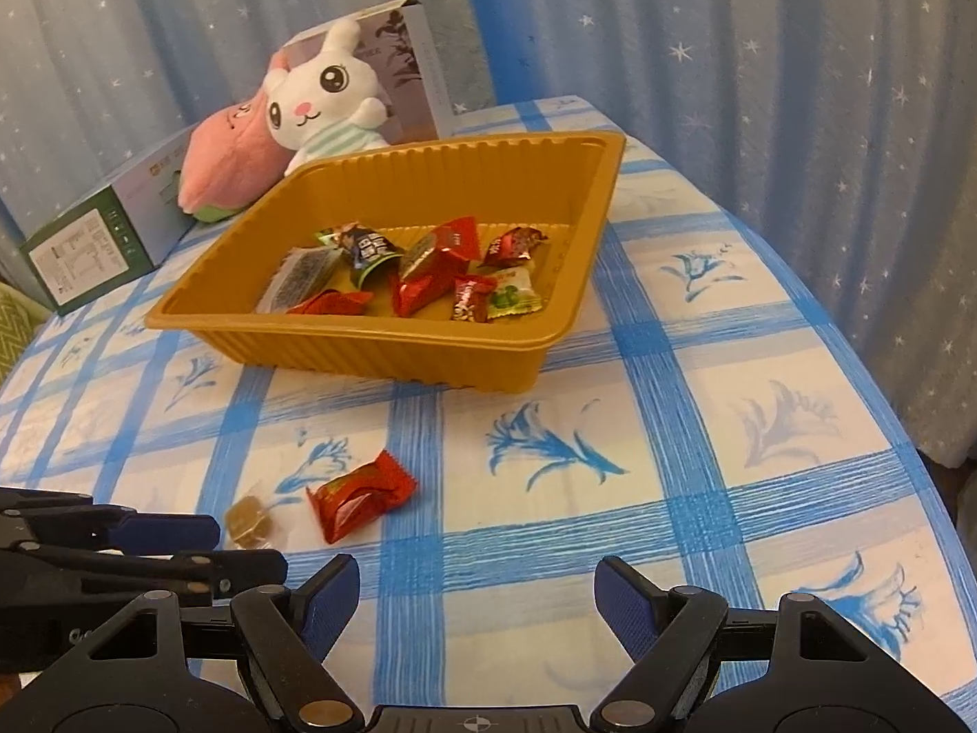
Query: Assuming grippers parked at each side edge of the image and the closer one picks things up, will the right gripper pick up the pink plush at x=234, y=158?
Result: no
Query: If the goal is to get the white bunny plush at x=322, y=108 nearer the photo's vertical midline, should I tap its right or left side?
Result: left
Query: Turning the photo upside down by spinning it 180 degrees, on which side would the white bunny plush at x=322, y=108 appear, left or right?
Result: right
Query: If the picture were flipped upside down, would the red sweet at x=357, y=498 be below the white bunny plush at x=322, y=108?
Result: no
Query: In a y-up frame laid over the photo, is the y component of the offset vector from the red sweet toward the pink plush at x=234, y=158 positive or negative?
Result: positive
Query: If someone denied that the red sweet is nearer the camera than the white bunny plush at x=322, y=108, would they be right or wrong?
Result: wrong
